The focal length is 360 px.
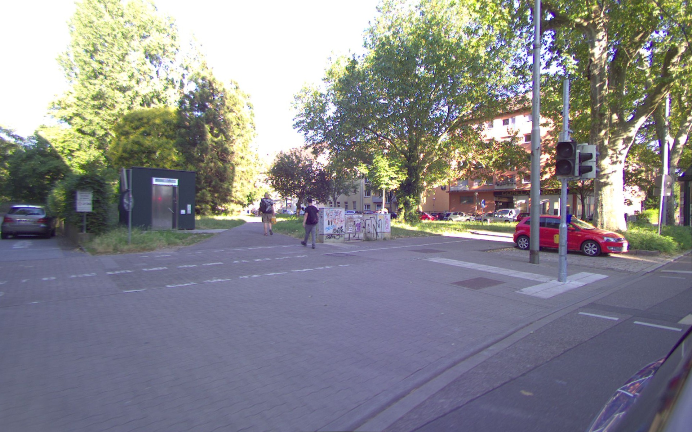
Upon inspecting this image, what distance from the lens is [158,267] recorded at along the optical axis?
8.40 metres

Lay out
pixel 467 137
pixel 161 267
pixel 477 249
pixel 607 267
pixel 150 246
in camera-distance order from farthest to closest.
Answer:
pixel 467 137, pixel 477 249, pixel 150 246, pixel 607 267, pixel 161 267

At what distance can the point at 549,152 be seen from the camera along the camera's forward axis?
49069 mm

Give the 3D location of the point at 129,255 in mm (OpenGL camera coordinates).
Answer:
(-5897, -1182, -9966)

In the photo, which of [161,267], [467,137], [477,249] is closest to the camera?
[161,267]

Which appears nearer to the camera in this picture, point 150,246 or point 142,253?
point 142,253

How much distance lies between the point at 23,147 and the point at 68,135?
5991mm

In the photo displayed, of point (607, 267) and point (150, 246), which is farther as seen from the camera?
point (150, 246)

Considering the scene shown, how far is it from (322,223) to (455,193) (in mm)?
49068

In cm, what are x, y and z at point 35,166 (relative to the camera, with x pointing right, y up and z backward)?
(-4702, 676, -5499)

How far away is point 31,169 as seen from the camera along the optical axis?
2176 inches

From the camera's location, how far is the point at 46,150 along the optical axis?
194ft

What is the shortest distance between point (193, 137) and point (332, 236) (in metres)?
24.3

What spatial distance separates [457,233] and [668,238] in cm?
912

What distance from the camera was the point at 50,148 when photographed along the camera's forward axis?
202 feet

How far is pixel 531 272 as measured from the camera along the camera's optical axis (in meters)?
8.86

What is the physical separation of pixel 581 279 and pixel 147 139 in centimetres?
3507

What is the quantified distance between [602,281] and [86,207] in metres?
15.9

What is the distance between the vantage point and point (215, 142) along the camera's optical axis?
34.0 metres

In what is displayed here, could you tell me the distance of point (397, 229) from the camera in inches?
789

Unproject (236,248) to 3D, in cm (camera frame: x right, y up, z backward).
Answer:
(-348, -118, -1185)

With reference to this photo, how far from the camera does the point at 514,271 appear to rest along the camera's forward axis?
897 cm
